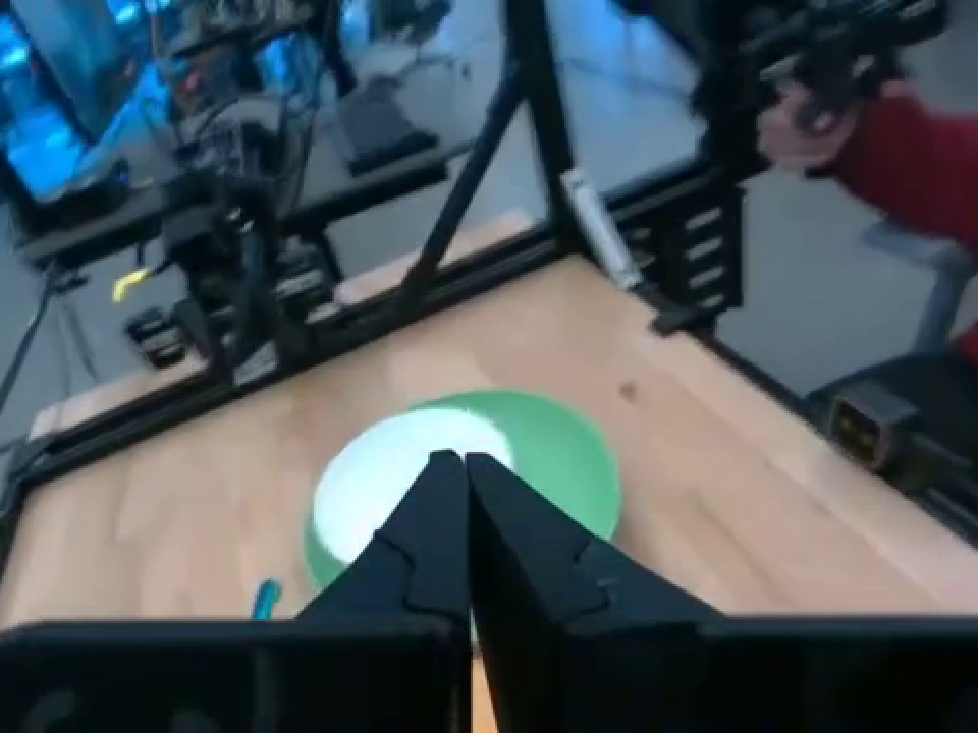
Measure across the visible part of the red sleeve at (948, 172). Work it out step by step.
Physical size ~ 12.8 cm
Opposite edges: (941, 235), (955, 117)
Apparent size = sqrt((955 - 941)**2 + (235 - 117)**2) = 119 px
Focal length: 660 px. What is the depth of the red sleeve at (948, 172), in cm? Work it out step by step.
Distance = focal length * physical size / apparent size = 660 * 12.8 / 119 = 71.0 cm
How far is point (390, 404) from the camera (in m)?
0.701
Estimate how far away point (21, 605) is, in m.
0.623
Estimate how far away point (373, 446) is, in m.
0.552
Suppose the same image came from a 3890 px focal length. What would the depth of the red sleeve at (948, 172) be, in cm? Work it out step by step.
Distance = focal length * physical size / apparent size = 3890 * 12.8 / 119 = 418.4 cm
